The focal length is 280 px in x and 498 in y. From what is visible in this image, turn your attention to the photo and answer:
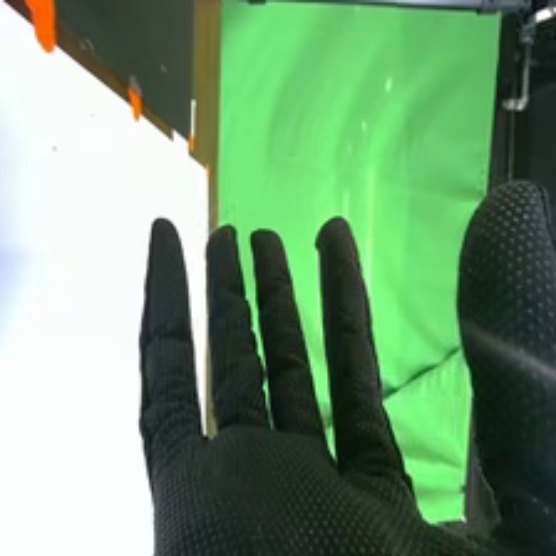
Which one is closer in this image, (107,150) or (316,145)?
(107,150)

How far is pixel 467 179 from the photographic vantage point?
4.093 ft

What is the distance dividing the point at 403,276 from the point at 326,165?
44.5 centimetres

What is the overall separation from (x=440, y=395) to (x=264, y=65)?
1.16 metres

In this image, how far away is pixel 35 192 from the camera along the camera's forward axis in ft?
0.46

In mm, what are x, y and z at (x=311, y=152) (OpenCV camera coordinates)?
(137, -311, 1253)

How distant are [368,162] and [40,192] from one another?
1.25 meters

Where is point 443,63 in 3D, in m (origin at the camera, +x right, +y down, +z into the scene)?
(0.720, -0.532, 1.234)

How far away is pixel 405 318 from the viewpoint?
4.138 feet

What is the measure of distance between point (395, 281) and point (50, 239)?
50.36 inches

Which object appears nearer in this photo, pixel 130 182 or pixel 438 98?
pixel 130 182

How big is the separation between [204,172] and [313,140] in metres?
0.94

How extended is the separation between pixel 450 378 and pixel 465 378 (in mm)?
67

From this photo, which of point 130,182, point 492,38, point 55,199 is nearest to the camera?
point 55,199

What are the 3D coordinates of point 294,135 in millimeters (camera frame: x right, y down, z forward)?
(60, -355, 1254)

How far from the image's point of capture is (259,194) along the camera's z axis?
1271 mm

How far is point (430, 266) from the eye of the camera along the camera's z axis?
1250 mm

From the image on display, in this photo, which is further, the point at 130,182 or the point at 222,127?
the point at 222,127

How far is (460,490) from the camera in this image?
1285mm

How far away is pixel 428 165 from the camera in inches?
49.05

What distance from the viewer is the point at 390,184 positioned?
1.25m

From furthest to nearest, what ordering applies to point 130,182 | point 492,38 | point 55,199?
point 492,38, point 130,182, point 55,199

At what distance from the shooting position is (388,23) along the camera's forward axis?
123.1 centimetres
